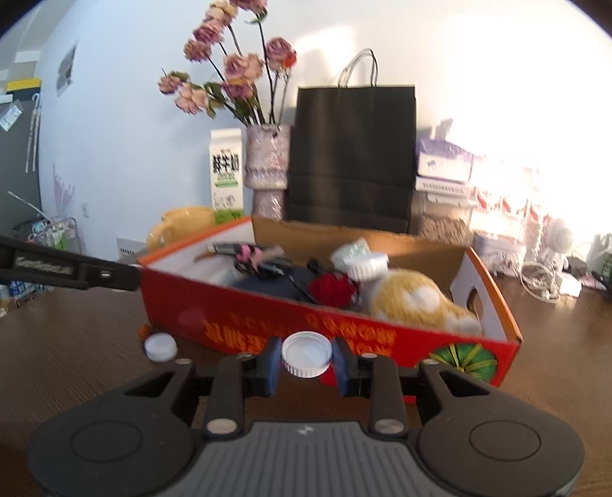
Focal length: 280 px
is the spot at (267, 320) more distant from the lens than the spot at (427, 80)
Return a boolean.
false

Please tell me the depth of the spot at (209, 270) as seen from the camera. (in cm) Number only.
28.1

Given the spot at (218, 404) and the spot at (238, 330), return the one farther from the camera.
spot at (238, 330)

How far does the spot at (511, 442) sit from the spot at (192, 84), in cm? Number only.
69.9

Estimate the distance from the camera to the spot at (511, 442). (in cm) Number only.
4.2

